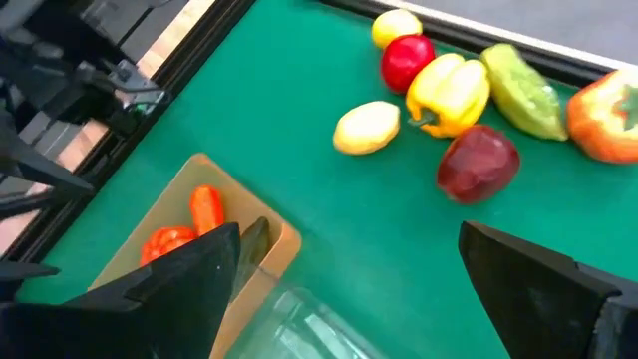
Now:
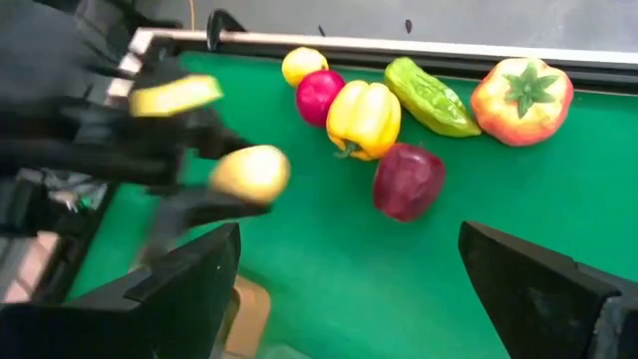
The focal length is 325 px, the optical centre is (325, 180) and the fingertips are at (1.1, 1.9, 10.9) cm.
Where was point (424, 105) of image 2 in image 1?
[517, 95]
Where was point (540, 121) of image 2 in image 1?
out of view
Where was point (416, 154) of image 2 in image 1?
[497, 139]
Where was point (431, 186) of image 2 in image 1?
[503, 175]
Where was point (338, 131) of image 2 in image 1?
[422, 97]
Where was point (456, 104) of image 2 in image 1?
[551, 102]
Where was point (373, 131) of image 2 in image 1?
[458, 106]
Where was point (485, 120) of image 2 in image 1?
[580, 125]
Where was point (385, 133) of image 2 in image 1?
[467, 113]
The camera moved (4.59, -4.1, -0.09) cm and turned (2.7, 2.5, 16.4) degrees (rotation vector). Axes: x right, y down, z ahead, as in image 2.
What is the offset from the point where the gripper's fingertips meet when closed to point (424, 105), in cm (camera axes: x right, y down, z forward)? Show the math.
Match in image 1: (517, 95)
Lens distortion: small
Corrected for the turn = (517, 95) rotated by (-2.7, -2.5, -16.4) degrees = (468, 66)
Shift in x = 468 − 424 = 44 px
Pixels from centre = 468 − 325 = 143 px
Depth = (focal length × move right − pixels from centre × move ahead) ÷ shift = (325 × 4.59 − 143 × (-0.09)) ÷ 44 = (1491.75 − (-12.87)) ÷ 44 = 1504.62 ÷ 44 = 34.2 cm
Right of the camera = (x − centre x) × depth ÷ focal length = (424 − 325) × 34.2 ÷ 325 = 10.4 cm
Down from the camera = (y − centre y) × depth ÷ focal length = (105 − 180) × 34.2 ÷ 325 = -7.9 cm
From the fingertips = (right, down, depth) − fingertips = (10.4, -7.9, 34.2) − (1.1, 1.9, 10.9) = (9.3, -9.8, 23.3) cm
Is that point where the fingertips would close? no
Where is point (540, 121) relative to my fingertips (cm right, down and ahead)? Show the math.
Match in image 1: out of view, so can't triangulate
Estimated depth ≈ 27.7 cm
Right of the camera ≈ 18.5 cm
Down from the camera ≈ -5.1 cm
From the fingertips = (right, down, depth) − fingertips = (18.5, -5.1, 27.7) − (1.1, 1.9, 10.9) = (17.4, -7.0, 16.8) cm
Is that point where the fingertips would close? no
